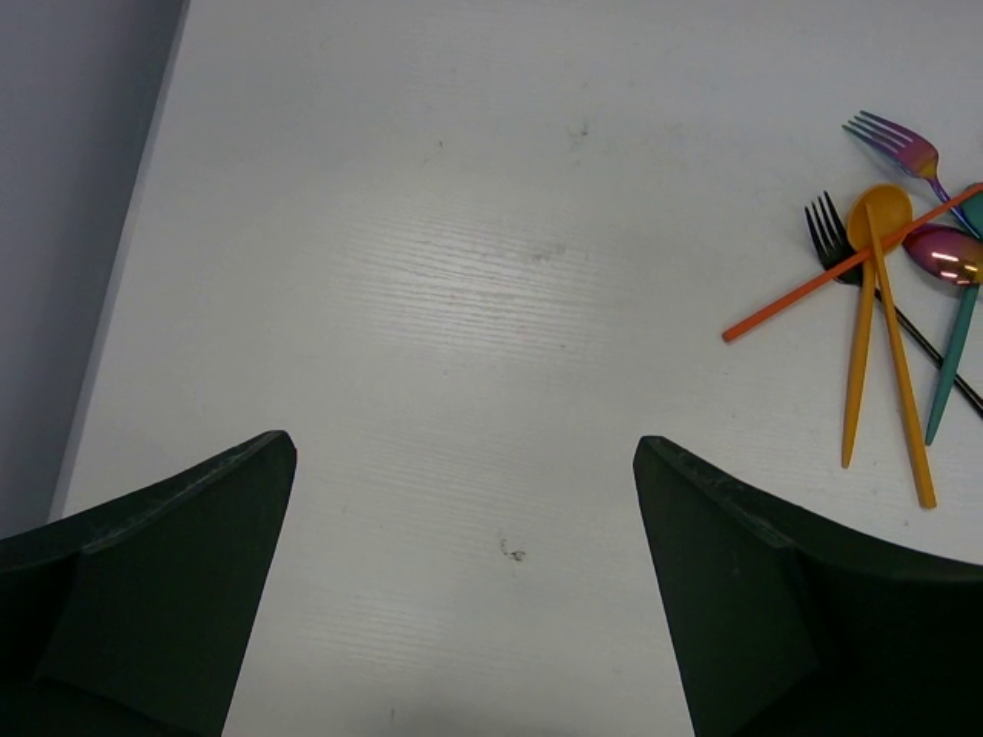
- If this photo were turned upside down, which would then appear higher in it: the purple fork at pixel [906, 149] or the orange spoon at pixel [862, 338]?
- The orange spoon
- To set a cup down right next to the orange spoon at pixel [862, 338], which side of the image should it go on, left or right?
- Right
- Seen from the wrist camera, should the robot steer its gripper left or right to approach the purple fork at pixel [906, 149]?
- Right
- When the gripper slides sideways to push the orange spoon at pixel [862, 338], which side of the gripper leads, left or right, from the camera's view?
- Right
